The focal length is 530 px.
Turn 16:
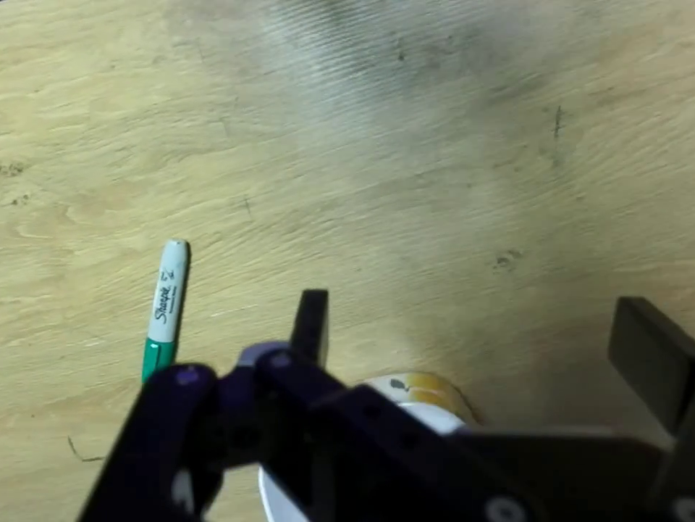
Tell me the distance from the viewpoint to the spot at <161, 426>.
3.7 inches

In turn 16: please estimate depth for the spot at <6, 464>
20.4 inches

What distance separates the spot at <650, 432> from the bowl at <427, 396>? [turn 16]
7.4 inches

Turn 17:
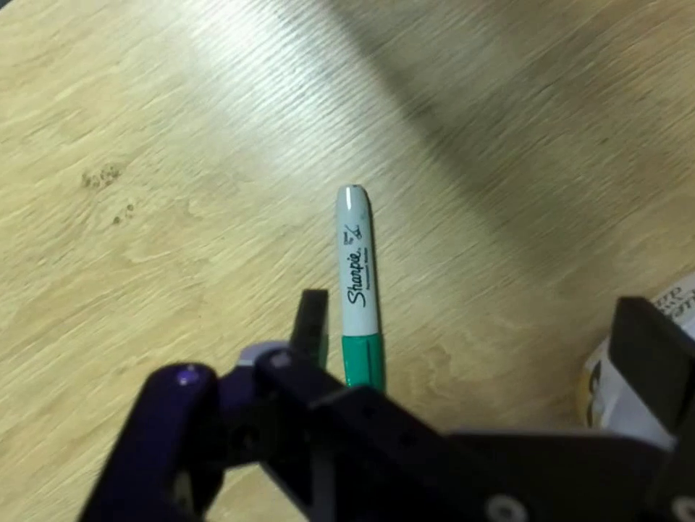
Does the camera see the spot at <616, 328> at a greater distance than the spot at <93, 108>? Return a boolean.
false

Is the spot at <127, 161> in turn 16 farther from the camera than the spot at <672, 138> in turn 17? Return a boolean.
true

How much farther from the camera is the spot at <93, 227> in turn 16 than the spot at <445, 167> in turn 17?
5.2 inches

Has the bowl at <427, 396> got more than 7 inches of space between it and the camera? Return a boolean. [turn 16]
true

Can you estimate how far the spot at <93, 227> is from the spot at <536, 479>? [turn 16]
17.2 inches

